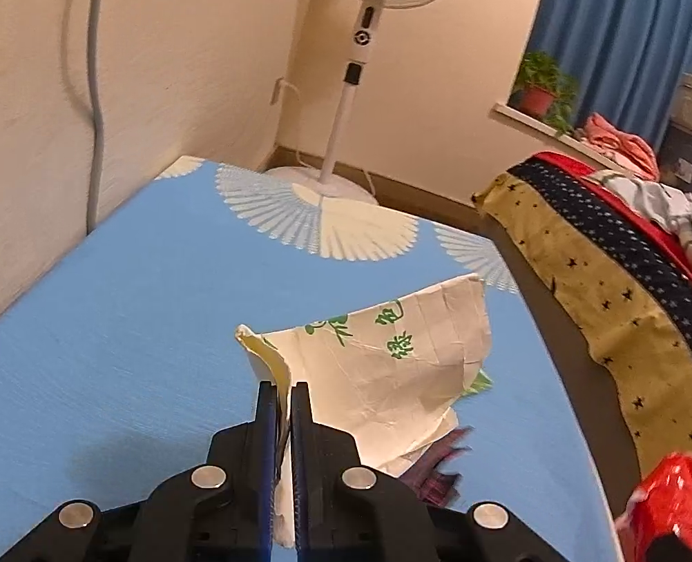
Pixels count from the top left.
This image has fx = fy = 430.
<question>depth check: the surface at (x=239, y=77) beyond the surface at (x=469, y=182)? Return a boolean.</question>
<answer>false</answer>
<question>dist the surface at (x=239, y=77) to the surface at (x=469, y=182) in cm?</question>
<answer>110.3</answer>
<question>From the viewpoint of this shot, is the surface at (x=332, y=442) under 20cm away? Return a boolean.</question>
<answer>true</answer>
<question>Compute the depth of the surface at (x=480, y=76) in camera coordinates. Use cm.</question>
<answer>136.6</answer>
<question>What's the range from the camera to the surface at (x=564, y=263) in cm?</question>
<answer>78.0</answer>
<question>Give me the depth of the surface at (x=270, y=139). Use cm.</question>
<answer>137.7</answer>
